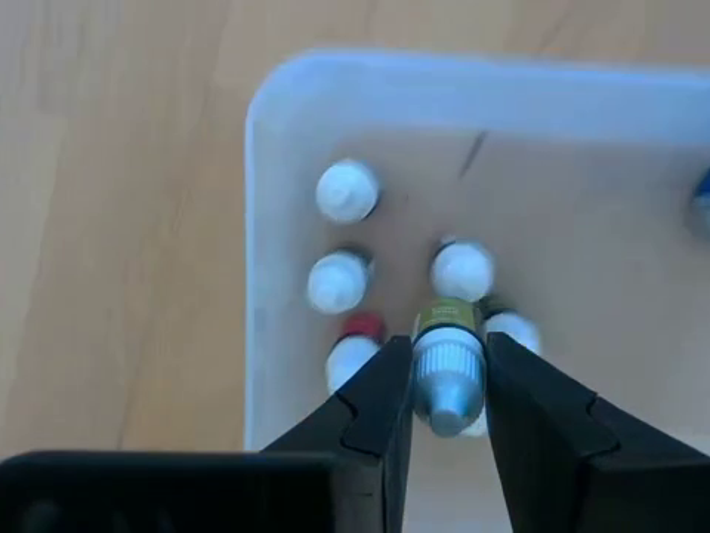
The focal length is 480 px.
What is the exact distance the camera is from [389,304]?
181 mm

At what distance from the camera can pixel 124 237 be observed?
7.35 inches

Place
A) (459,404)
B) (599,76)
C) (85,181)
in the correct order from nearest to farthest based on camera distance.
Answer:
(459,404) → (599,76) → (85,181)

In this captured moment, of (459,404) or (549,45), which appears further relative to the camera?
(549,45)

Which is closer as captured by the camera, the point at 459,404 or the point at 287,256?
the point at 459,404

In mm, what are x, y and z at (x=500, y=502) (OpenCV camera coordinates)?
(60, 96, 190)

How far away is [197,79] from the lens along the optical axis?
0.175 m

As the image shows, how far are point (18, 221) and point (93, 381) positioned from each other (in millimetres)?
67

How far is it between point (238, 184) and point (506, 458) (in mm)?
135

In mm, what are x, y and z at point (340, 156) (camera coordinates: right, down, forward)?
(-5, -40, 174)

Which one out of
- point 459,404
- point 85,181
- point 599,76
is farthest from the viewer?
point 85,181

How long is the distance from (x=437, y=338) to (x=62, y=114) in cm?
16.3

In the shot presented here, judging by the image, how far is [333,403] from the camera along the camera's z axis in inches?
2.80

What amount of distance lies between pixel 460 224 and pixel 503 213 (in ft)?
0.052

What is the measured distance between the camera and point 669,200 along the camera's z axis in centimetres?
16.5

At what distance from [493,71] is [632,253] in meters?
0.083

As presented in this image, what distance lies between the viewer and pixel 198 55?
0.569ft

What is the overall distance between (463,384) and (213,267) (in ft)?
0.400

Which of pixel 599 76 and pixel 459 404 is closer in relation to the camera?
pixel 459 404

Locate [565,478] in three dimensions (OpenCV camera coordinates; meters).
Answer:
(0.027, 0.027, 0.059)

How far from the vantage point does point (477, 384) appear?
9.3 cm

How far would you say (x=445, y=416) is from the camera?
0.090 m

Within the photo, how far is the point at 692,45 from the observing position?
0.158m
